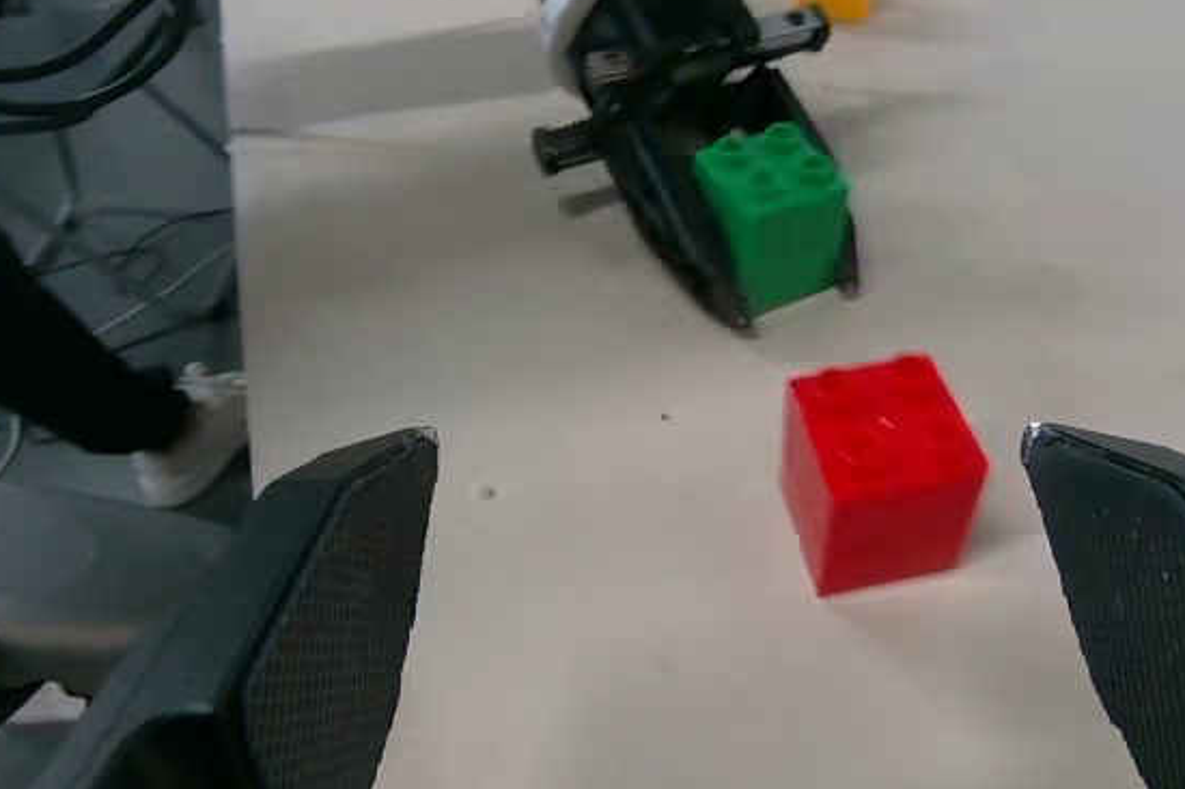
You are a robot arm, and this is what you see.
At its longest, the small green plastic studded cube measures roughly 4.6 centimetres.
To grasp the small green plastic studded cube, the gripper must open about 3.2 centimetres.
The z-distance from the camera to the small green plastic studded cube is 21.5 centimetres.
